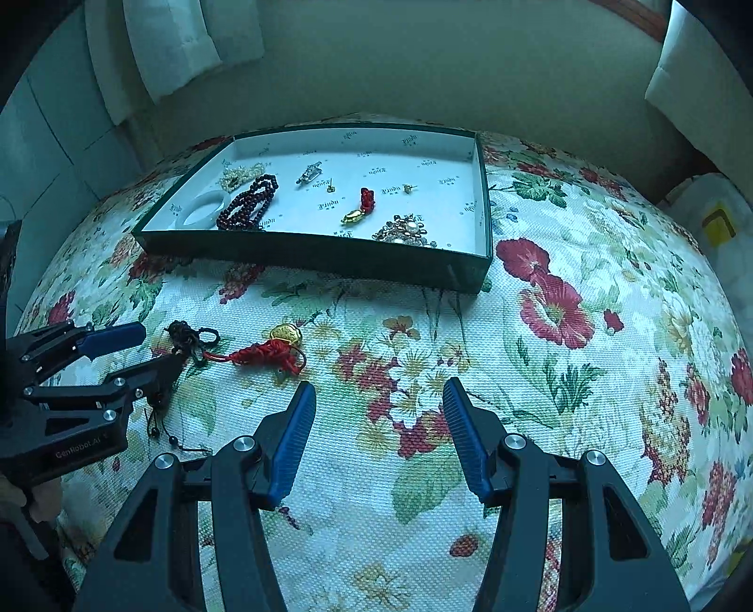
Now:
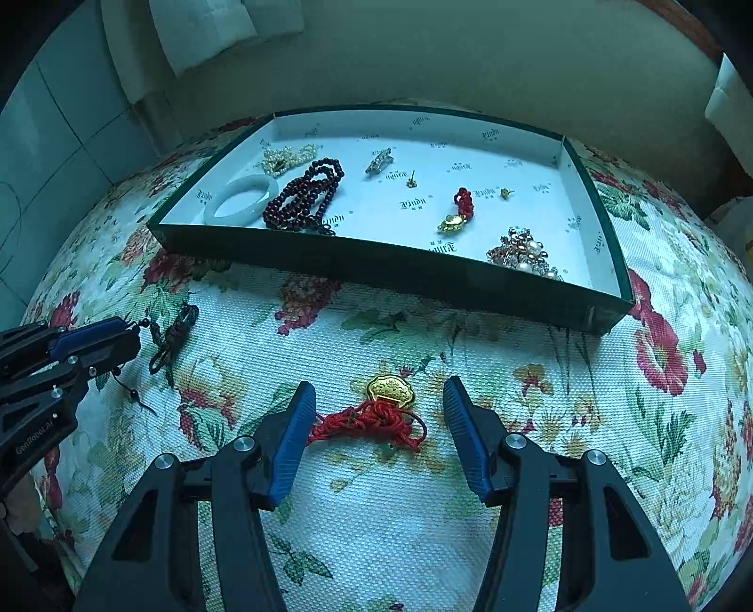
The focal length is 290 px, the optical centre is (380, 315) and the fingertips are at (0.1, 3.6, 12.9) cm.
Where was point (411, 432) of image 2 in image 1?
[295, 361]
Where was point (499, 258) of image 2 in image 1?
[380, 237]
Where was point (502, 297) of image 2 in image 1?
[383, 267]
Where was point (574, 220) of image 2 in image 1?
[472, 204]
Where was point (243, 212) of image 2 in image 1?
[203, 220]
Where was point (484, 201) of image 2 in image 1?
[389, 197]
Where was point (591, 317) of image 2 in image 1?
[454, 275]
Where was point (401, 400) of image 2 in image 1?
[290, 340]
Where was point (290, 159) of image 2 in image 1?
[243, 176]
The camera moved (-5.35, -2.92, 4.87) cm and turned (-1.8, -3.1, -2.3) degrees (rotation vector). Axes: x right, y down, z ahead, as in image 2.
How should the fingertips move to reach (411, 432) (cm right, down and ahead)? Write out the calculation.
Match in image 1: (295, 361)
Lens distortion: small
Corrected for the turn = (295, 361) rotated by (1.8, 3.1, 2.3) degrees = (311, 348)
Disparity in x = 311 - 411 = -100 px
Pixels from centre = 311 - 380 = -69 px
Depth = (focal length * move right - pixels from centre * move ahead) / disparity = (290 * (-5.35) - (-69) * 4.87) / (-100) = (-1551.5 - (-336.03)) / (-100) = -1215.47 / (-100) = 12.2 cm
Right of the camera ≈ 1.4 cm
Down from the camera ≈ 5.2 cm
Offset = (right, down, depth) - fingertips = (1.4, 5.2, 12.2) - (0.1, 3.6, 12.9) = (1.3, 1.6, -0.7) cm
Is that point where the fingertips would close? maybe
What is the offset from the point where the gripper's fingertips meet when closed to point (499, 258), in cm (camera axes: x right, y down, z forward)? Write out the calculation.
Match in image 1: (380, 237)
Lens distortion: too large to triangulate
Estimated depth ≈ 15.2 cm
Right of the camera ≈ 6.8 cm
Down from the camera ≈ -3.3 cm
Offset = (right, down, depth) - fingertips = (6.8, -3.3, 15.2) - (0.1, 3.6, 12.9) = (6.7, -6.9, 2.3) cm
Is that point where the fingertips would close? no
